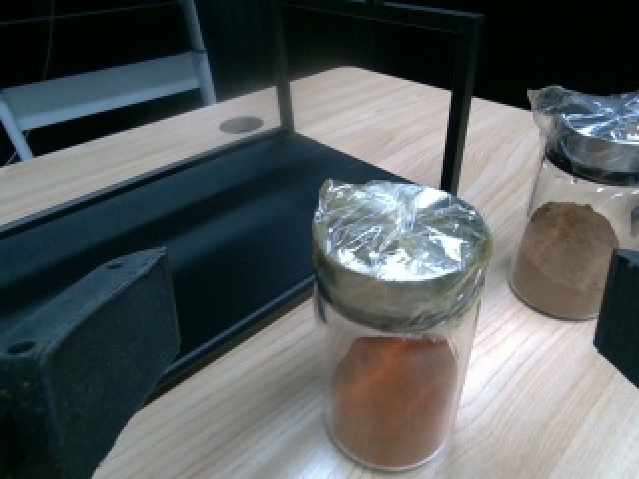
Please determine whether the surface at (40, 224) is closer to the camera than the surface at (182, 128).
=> yep
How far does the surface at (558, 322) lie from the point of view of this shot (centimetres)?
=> Looking through the camera, the surface at (558, 322) is about 23.1cm away.
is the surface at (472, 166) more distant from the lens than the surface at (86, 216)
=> yep
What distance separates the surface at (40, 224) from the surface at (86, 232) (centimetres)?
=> The surface at (86, 232) lies at a distance from the surface at (40, 224) of about 3.7cm.
